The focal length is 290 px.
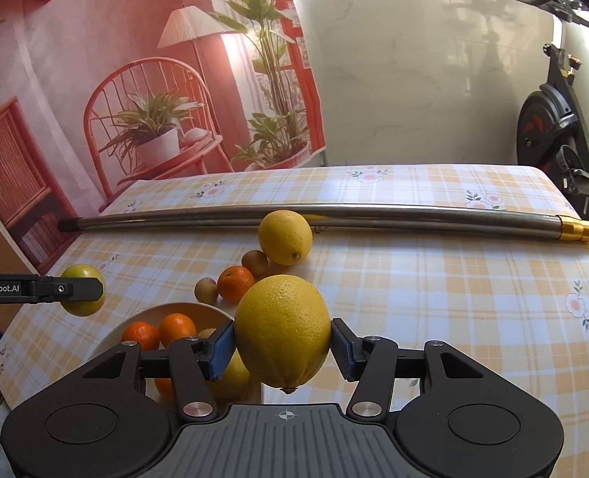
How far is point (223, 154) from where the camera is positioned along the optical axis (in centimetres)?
94.5

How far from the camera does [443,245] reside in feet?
0.927

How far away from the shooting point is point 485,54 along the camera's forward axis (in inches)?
34.86

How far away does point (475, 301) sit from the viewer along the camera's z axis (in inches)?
8.71

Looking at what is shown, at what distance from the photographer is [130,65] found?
60.4 cm

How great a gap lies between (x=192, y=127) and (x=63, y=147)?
0.409m

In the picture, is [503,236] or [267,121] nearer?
[503,236]

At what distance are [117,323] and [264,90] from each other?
37.03 inches

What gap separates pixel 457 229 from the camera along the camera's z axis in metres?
0.284

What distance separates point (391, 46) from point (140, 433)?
1411 mm

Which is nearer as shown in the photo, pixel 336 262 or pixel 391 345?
pixel 391 345

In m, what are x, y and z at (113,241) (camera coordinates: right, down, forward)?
(-0.324, -0.001, 0.445)

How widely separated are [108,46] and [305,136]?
84.9cm

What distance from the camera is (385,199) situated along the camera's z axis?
0.369 metres

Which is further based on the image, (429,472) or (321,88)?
(321,88)

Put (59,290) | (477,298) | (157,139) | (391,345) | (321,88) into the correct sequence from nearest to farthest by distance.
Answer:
(391,345) → (59,290) → (477,298) → (157,139) → (321,88)

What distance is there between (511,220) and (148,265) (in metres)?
0.469

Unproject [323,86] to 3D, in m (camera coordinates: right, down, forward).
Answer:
(0.139, -0.707, 1.192)

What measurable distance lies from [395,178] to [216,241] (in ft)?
0.902

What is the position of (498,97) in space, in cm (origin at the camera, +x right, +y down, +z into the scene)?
(97.3, -69.2, 98.3)

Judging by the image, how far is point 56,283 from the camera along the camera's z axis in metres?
0.151

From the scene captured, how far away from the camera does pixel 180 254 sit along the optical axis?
37.0 cm

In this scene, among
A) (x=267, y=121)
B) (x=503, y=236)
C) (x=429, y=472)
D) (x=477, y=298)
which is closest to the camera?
(x=429, y=472)
